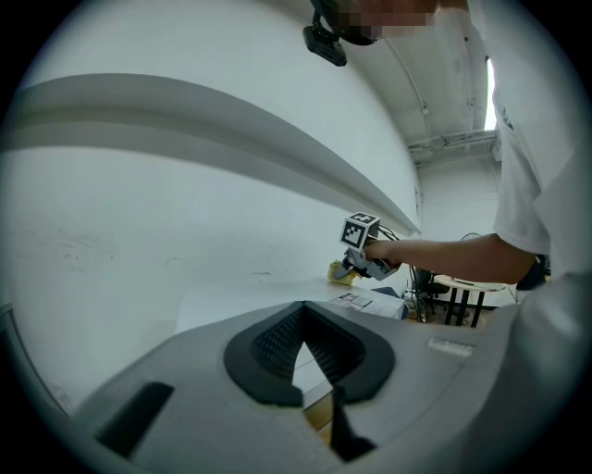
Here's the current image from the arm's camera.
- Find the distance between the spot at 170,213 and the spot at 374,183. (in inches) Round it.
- I get 38 inches.
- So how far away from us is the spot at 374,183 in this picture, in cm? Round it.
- About 75 centimeters.
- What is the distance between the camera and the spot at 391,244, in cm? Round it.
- Roughly 27 centimeters.
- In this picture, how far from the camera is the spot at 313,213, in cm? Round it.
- Looks like 65 centimeters.
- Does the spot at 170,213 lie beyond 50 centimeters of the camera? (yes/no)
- no
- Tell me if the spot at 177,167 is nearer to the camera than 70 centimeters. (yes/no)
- yes
